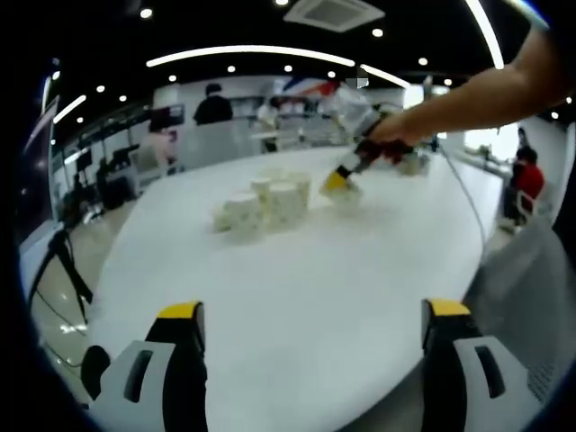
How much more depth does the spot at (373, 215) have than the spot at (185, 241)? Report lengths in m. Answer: 0.087
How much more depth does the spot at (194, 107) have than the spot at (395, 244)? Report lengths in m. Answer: 3.257
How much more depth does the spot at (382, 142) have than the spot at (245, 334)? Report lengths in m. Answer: 0.132
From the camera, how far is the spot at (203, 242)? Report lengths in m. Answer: 0.339
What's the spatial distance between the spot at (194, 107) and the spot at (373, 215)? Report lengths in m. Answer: 5.206
